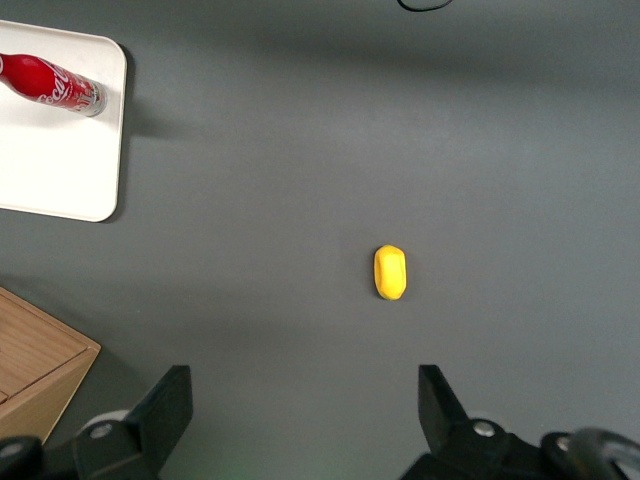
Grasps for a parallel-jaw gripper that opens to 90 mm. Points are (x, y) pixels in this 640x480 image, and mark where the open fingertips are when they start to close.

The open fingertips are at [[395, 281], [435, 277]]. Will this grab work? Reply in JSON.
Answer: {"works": false, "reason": "finger_hits_object"}

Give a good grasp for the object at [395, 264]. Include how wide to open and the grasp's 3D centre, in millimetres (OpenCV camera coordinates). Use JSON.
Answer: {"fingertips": [[368, 271], [408, 270]], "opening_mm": 62, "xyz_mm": [97, 46, 586]}

